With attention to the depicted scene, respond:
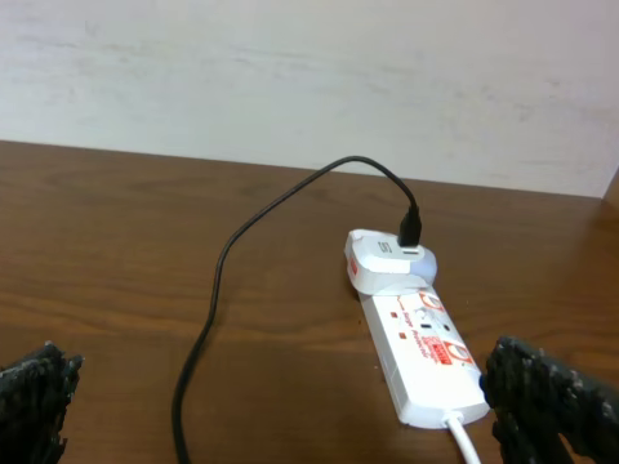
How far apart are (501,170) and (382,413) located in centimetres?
48.1

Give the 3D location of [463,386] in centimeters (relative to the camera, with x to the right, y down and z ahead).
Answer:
(10.2, 10.3, 29.1)

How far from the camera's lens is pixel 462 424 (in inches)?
11.27

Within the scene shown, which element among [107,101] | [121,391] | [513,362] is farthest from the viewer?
[107,101]

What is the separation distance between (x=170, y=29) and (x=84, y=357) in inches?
16.04

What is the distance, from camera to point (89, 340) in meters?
0.295

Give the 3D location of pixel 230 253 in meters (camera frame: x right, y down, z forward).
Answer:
(-0.081, 0.021, 0.417)

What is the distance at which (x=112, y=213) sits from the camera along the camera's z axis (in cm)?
44.4

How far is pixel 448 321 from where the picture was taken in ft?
1.127

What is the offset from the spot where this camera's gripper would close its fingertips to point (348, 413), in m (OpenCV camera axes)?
(0.036, 0.087, 0.191)

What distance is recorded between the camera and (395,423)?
0.285m

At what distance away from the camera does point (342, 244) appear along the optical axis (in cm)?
46.4

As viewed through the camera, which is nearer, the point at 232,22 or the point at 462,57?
the point at 232,22

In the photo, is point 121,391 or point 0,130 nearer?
point 121,391

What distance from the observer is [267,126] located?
0.582m

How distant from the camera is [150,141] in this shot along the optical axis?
57.5 centimetres

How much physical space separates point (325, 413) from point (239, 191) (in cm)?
32.0

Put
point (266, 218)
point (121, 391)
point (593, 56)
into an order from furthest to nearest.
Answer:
1. point (593, 56)
2. point (266, 218)
3. point (121, 391)

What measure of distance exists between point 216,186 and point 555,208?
48.2 cm

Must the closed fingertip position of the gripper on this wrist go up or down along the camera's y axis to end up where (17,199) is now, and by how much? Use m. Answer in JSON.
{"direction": "up", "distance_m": 0.071}

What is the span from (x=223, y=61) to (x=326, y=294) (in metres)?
0.336

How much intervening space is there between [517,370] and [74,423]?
0.256 m

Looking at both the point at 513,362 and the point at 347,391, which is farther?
the point at 347,391

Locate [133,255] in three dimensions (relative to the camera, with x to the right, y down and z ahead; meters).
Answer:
(-0.169, 0.023, 0.386)

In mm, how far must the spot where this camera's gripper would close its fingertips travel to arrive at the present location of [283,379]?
217

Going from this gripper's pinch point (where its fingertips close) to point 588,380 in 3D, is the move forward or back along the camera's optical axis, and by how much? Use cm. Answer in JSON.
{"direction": "back", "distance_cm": 1.8}

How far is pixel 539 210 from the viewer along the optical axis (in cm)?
62.0
